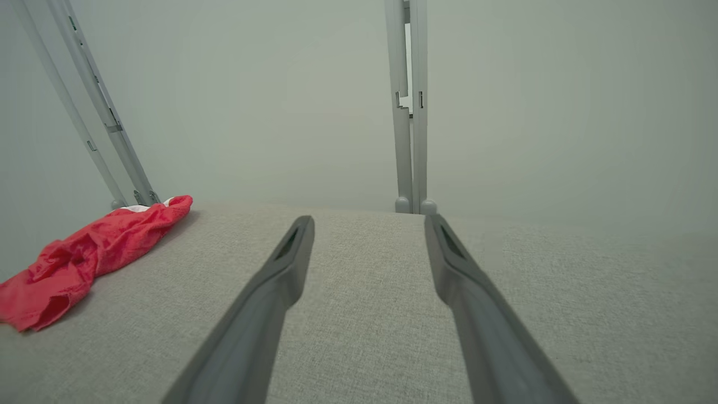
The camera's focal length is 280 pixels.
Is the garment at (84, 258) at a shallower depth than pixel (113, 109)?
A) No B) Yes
B) Yes
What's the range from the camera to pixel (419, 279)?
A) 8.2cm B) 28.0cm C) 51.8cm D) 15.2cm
B) 28.0cm
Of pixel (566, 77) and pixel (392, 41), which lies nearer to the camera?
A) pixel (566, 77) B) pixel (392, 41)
A) pixel (566, 77)
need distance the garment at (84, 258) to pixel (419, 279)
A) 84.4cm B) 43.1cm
B) 43.1cm
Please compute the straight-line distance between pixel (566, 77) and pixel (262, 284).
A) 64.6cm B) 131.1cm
A) 64.6cm
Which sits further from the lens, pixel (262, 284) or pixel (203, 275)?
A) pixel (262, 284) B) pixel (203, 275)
B) pixel (203, 275)
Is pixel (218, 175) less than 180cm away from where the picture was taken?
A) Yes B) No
A) Yes
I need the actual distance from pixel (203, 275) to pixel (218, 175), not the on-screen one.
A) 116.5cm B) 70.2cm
B) 70.2cm
